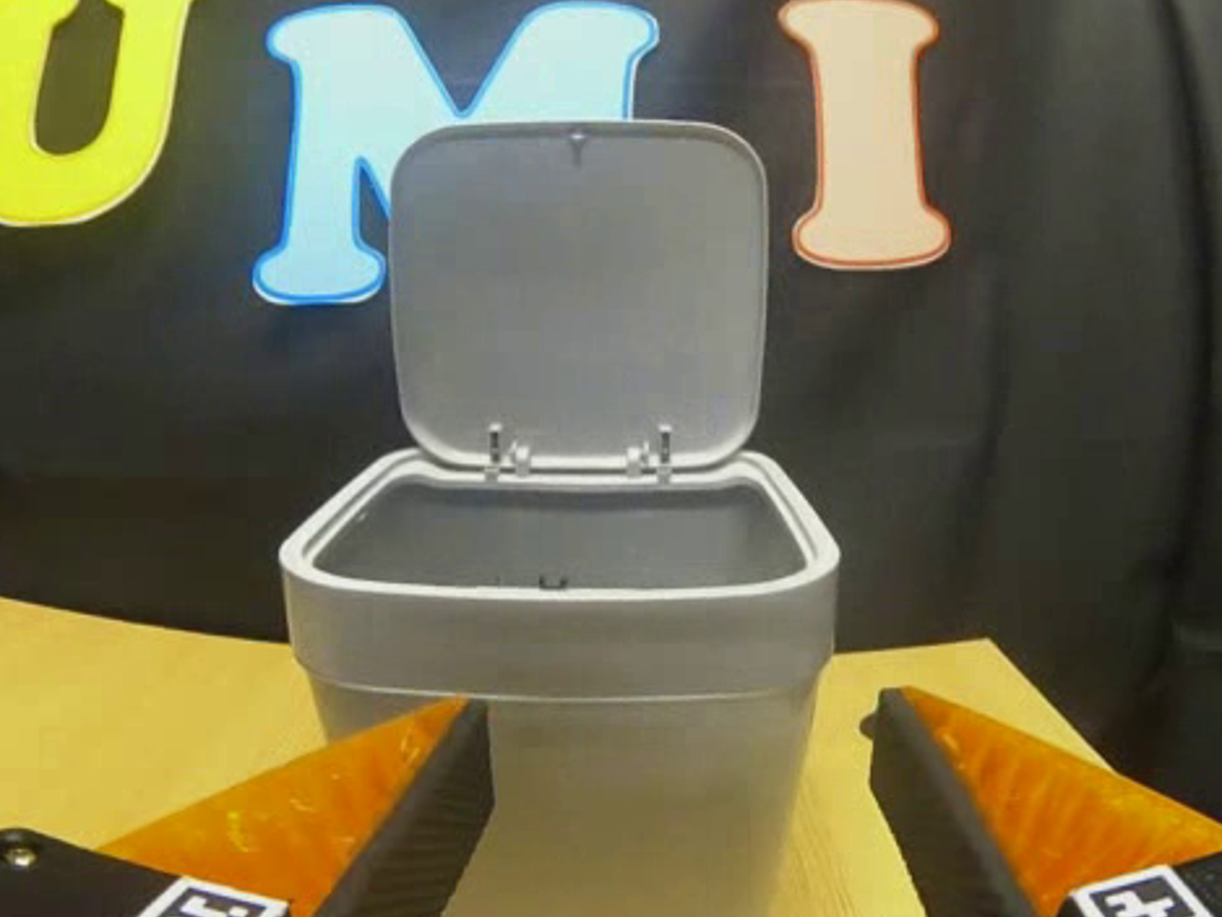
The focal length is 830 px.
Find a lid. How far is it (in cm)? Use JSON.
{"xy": [571, 222], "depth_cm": 41.4}
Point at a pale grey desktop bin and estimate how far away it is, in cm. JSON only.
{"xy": [561, 569], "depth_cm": 43.9}
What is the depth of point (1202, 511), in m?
0.72
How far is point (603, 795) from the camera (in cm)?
25.9
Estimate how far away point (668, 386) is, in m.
0.44
